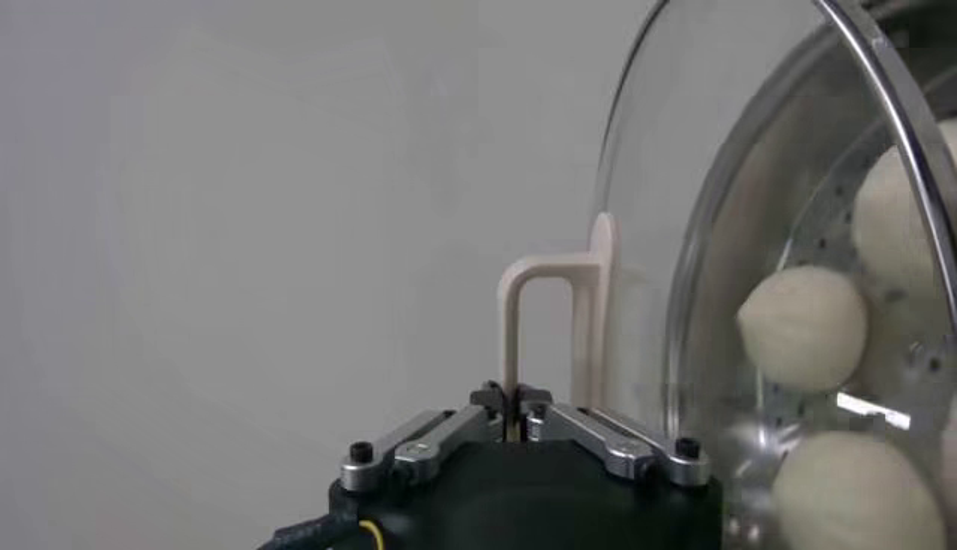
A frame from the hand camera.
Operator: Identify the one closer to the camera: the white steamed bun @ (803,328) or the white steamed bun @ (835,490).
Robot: That would be the white steamed bun @ (835,490).
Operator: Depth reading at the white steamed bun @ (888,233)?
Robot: Roughly 21.1 cm from the viewpoint.
